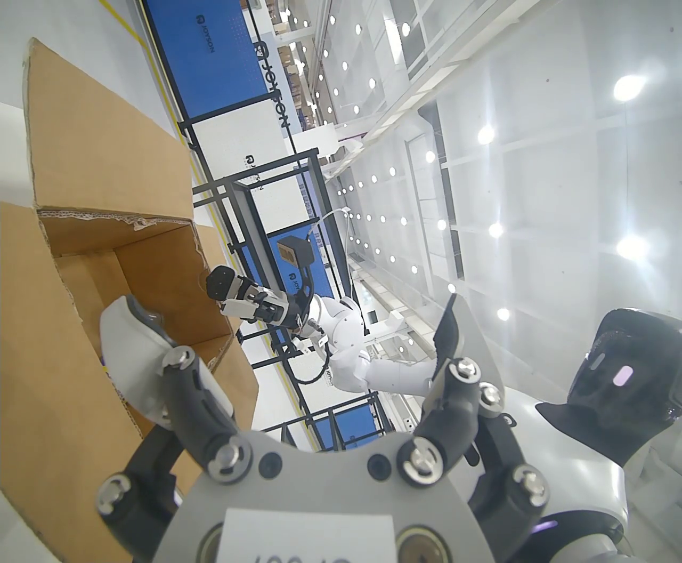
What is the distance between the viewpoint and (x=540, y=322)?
4419mm

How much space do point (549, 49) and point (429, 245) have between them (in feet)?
12.25

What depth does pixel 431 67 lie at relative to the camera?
4006 mm

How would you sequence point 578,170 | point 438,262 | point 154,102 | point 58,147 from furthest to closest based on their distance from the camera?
point 438,262 > point 578,170 > point 154,102 > point 58,147

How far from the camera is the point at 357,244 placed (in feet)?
23.78

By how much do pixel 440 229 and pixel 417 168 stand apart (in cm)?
143.2

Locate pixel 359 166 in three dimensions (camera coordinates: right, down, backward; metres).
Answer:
(0.895, -3.184, -6.692)

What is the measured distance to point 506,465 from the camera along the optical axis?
66mm

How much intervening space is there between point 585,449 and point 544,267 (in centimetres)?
511.9

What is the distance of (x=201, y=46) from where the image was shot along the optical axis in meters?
2.48

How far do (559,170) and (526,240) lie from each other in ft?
3.84

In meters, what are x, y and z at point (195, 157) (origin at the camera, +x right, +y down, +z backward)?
(-1.461, -1.442, -2.787)

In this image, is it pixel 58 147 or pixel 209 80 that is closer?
pixel 58 147

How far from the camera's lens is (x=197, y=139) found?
9.003 feet

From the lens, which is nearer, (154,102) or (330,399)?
(154,102)

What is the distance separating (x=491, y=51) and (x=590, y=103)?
5.655 feet

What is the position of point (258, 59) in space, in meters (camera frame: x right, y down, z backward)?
(-0.717, -2.400, -2.573)

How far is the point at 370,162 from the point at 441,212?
7.755ft

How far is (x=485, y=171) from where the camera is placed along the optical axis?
4460mm

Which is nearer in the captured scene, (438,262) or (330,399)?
(330,399)

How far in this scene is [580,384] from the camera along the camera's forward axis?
44.3 centimetres

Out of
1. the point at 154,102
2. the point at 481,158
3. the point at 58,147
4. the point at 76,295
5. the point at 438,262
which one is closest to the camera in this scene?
the point at 58,147

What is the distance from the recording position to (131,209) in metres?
0.29
